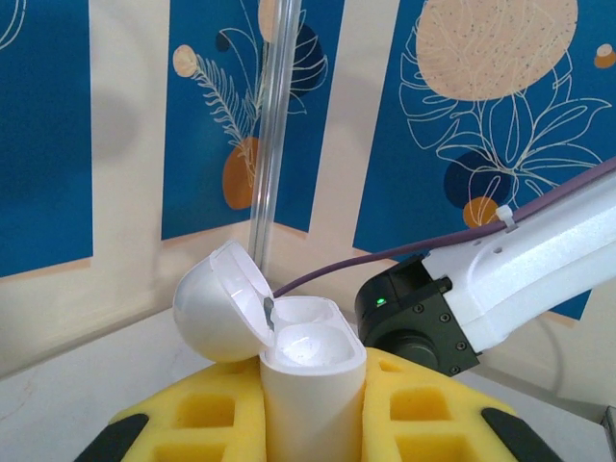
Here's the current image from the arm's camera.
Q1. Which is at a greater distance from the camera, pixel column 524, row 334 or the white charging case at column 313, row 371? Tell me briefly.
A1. It would be pixel column 524, row 334.

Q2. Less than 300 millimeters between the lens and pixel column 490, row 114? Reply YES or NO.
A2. NO

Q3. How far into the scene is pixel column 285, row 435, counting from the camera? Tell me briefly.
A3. Estimated at 68 millimeters.

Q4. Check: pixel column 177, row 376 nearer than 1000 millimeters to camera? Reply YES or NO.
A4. YES

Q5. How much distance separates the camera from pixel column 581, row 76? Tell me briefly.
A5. It's about 567 millimeters away.

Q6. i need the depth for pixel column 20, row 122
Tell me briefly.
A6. Depth: 451 millimeters.

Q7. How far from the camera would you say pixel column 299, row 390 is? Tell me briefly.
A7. About 65 millimeters from the camera.

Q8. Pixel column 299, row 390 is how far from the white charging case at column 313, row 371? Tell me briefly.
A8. approx 4 millimeters

